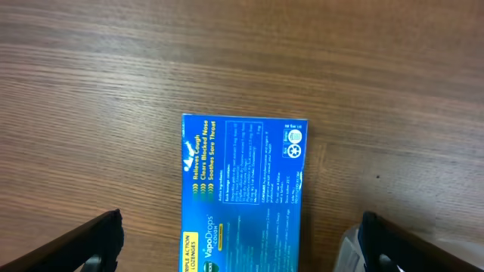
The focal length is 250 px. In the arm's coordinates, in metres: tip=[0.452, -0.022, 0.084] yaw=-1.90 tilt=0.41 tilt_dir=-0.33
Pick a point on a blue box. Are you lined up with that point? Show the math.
Blue box: at (244, 152)
Going straight down, the gripper lands at: (241, 183)
Gap right in the picture ≈ 0.001 m
Gap up in the picture ≈ 0.021 m
Picture right, in the arm's axes = (cos(yaw), sin(yaw)) = (cos(-1.90), sin(-1.90)) = (-0.323, -0.946)
Picture up, in the arm's axes = (-sin(yaw), cos(yaw)) = (0.946, -0.323)
Move = gap right · picture right + gap up · picture up = 0.001 · (-0.323, -0.946) + 0.021 · (0.946, -0.323) = (0.020, -0.008) m
Goal = tip + move = (0.452, -0.022) + (0.020, -0.008) = (0.472, -0.030) m
Distance to move = √(0.020² + (-0.008)²) = 0.022 m
Lined up (within 0.02 m)? 0.022 ≥ 0.02, so no
